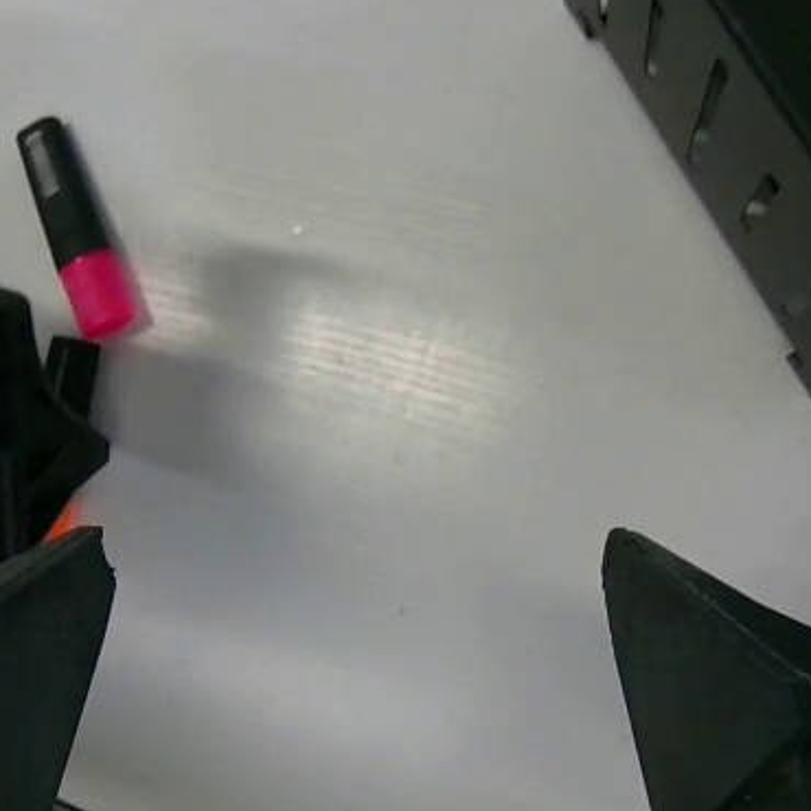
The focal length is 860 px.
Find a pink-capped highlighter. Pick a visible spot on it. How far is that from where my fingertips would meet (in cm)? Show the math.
Where the fingertips would meet: pixel (353, 549), depth ≈ 14.9 cm
Pink-capped highlighter: pixel (93, 270), depth ≈ 37.9 cm
Forward = object depth - fingertip depth = 37.9 - 14.9 = 23.0 cm
Right of the fingertips ≈ -12.4 cm
Down from the fingertips ≈ -9.3 cm
Straight-line distance = sqrt(forward^2 + right^2 + down^2) = sqrt(23.0^2 + (-12.4)^2 + (-9.3)^2) = 27.7 cm
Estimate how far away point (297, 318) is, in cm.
37.1
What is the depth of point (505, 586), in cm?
34.7
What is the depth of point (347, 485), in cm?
36.4
